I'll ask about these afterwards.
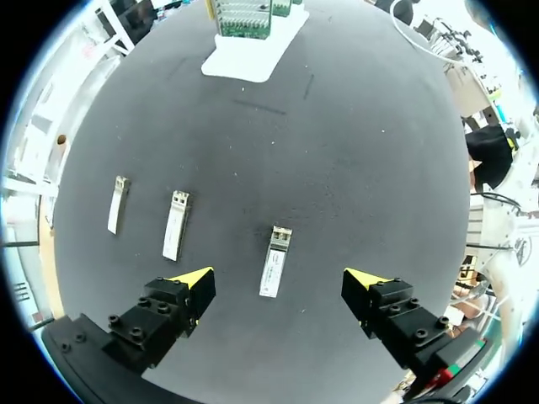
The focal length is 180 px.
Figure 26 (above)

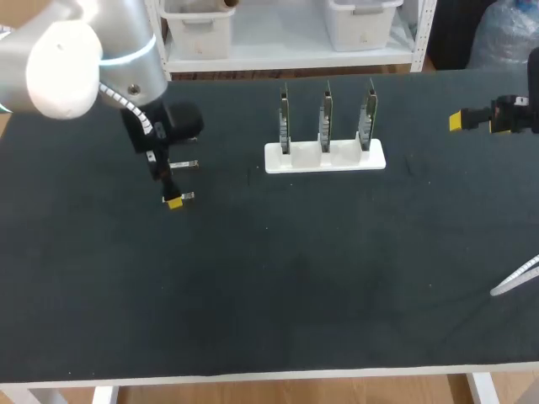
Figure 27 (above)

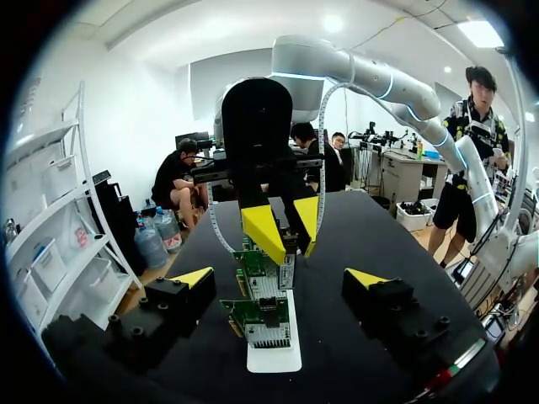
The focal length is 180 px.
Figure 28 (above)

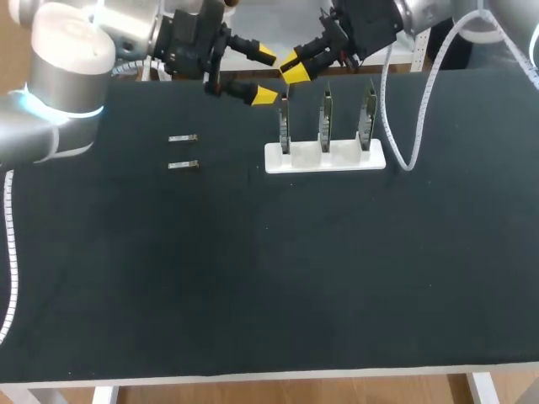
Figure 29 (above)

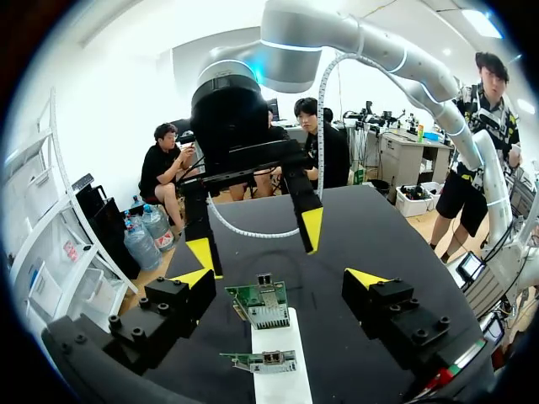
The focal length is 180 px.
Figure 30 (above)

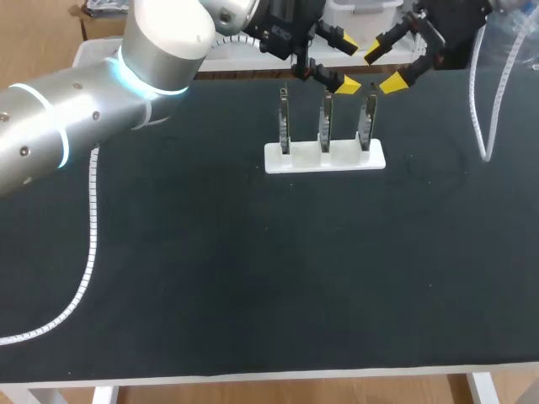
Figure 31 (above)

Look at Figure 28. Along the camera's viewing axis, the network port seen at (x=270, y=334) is 17 centimetres out.
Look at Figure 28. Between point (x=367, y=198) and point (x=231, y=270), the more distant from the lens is point (x=367, y=198).
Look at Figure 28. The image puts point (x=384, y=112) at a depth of 239 centimetres.
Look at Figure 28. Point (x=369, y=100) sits 236 centimetres from the camera.
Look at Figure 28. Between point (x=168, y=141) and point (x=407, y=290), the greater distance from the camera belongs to point (x=168, y=141).
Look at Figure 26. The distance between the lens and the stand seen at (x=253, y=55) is 15 centimetres.
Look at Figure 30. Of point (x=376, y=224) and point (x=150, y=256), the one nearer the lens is point (x=376, y=224).
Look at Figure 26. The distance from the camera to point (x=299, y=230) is 14 centimetres.
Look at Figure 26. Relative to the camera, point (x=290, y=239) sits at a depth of 14 centimetres.
